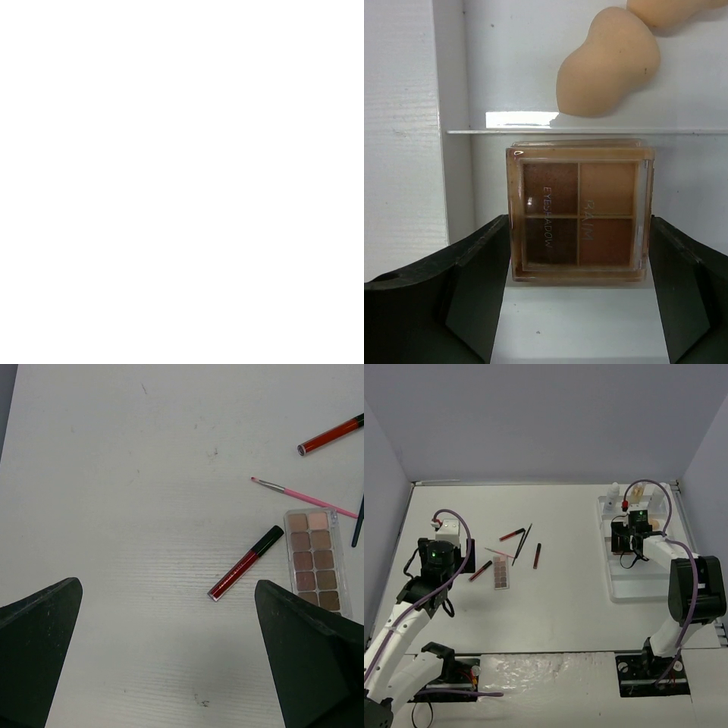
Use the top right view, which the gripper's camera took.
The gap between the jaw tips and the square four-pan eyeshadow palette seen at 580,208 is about 1cm.
